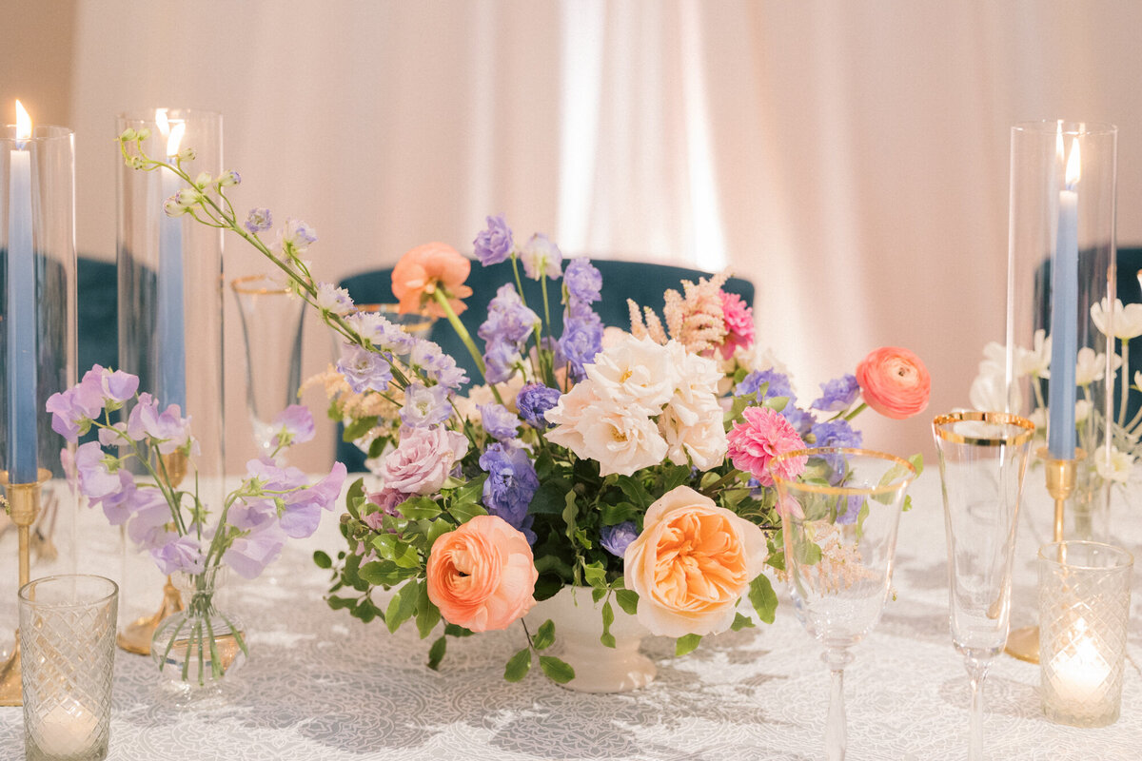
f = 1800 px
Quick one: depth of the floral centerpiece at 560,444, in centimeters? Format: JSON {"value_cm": 104.9}
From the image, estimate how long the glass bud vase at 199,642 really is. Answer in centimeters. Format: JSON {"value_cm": 8.4}
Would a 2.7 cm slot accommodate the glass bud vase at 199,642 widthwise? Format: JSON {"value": false}
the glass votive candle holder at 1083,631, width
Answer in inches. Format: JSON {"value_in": 2.0}
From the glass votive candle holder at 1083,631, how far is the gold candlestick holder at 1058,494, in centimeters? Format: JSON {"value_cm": 16.0}
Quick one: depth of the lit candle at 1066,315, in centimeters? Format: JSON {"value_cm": 119.8}
